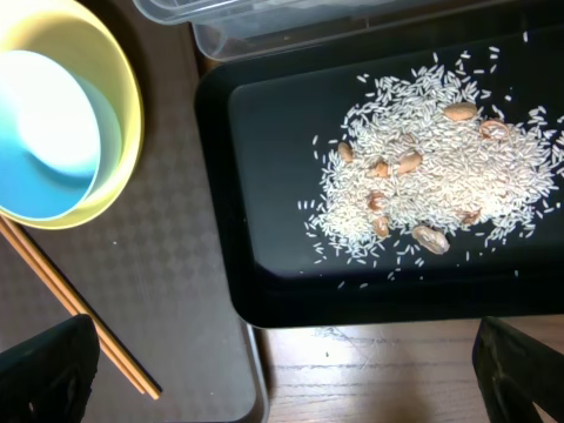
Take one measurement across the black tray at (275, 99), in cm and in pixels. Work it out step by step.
Actual size ≈ 20.1 cm
Edge pixels: (424, 23), (439, 317)
Apparent size = √((439 − 424)² + (317 − 23)²) = 294 px
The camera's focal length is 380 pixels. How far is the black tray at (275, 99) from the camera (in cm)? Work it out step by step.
Distance = focal length × actual size ÷ apparent size = 380 × 20.1 ÷ 294 = 26.0 cm
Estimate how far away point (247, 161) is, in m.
0.29
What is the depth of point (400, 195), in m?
0.28
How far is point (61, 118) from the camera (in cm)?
31.0
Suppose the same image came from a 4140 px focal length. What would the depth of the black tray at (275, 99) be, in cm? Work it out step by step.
Distance = focal length × actual size ÷ apparent size = 4140 × 20.1 ÷ 294 = 283.0 cm
